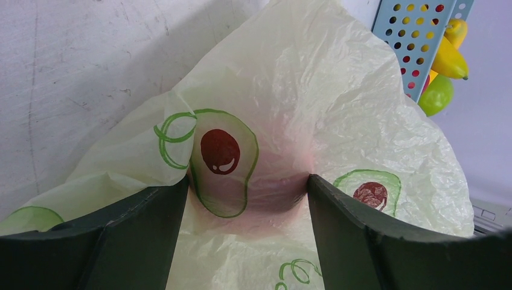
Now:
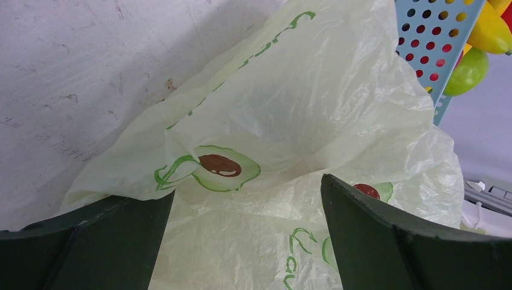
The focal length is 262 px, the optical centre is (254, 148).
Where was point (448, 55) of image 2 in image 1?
[417, 79]
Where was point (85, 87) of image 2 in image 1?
[133, 85]
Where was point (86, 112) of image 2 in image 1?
[132, 105]
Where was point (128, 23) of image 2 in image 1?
[169, 39]
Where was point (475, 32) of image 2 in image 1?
[437, 61]
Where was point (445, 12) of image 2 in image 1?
[412, 44]
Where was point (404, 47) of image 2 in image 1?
hidden
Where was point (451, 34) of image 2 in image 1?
[418, 62]
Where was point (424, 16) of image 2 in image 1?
[395, 47]
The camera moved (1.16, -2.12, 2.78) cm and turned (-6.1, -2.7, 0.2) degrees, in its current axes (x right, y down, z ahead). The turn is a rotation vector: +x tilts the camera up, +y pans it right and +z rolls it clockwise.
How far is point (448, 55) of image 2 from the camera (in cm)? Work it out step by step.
In image 1: (417, 79)
Lens distortion: small
Corrected for the turn = (417, 79) rotated by (6.1, 2.7, -0.2) degrees = (441, 45)
Shift in y = 45 − 55 = -10 px
Pixels from centre = 45 − 148 = -103 px
Depth = (focal length × move down − pixels from centre × move ahead) / shift = (262 × (-2.12) − (-103) × 2.78) / (-10) = (-555.44 − (-286.34)) / (-10) = -269.1 / (-10) = 26.9 cm
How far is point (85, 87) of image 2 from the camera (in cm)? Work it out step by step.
In image 1: (133, 85)
Lens distortion: small
Corrected for the turn = (133, 85) rotated by (6.1, 2.7, -0.2) degrees = (144, 57)
Shift in x = 144 − 85 = 59 px
Pixels from centre = 144 − 254 = -110 px
Depth = (focal length × move right − pixels from centre × move ahead) / shift = (262 × 1.16 − (-110) × 2.78) / 59 = (303.92 − (-305.8)) / 59 = 609.72 / 59 = 10.3 cm
